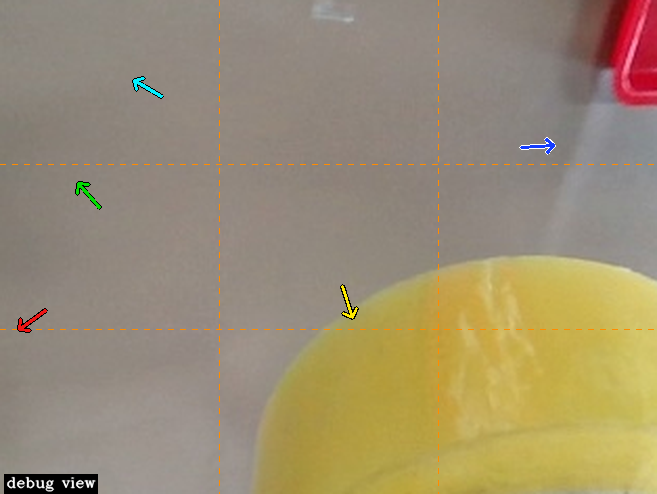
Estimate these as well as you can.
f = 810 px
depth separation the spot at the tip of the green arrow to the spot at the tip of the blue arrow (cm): 21
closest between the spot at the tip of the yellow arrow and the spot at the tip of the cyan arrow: spot at the tip of the yellow arrow
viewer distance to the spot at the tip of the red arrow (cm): 60
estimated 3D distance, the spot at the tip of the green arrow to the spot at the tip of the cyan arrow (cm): 8
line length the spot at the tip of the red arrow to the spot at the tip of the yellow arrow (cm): 51
